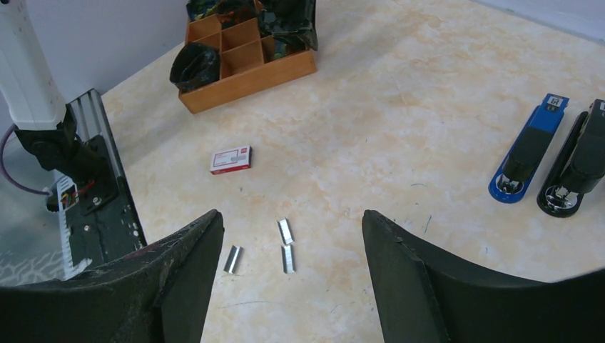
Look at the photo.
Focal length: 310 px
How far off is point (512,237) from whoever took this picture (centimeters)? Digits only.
33.7
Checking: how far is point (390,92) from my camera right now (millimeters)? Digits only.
498
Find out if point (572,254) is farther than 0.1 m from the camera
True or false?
true
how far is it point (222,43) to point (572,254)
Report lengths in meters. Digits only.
0.651
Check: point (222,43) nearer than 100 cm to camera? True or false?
true
